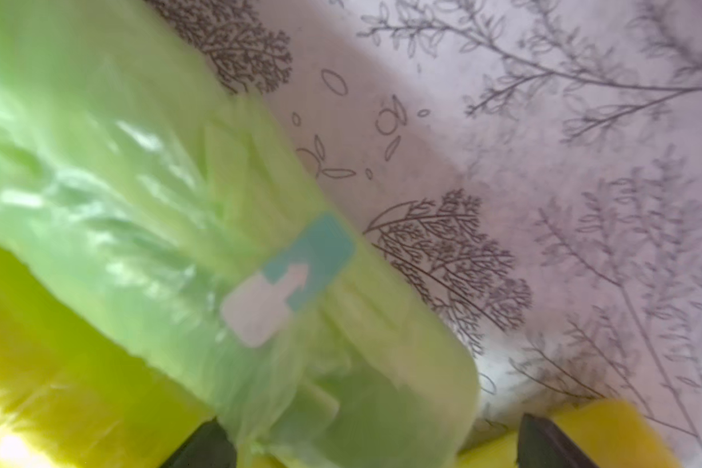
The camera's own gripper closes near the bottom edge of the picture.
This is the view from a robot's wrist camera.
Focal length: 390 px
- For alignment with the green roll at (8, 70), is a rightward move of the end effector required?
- No
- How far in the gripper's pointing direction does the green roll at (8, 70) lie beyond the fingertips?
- About 6 millimetres
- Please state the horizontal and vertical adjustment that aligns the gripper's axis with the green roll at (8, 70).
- Left 63 millimetres / up 81 millimetres
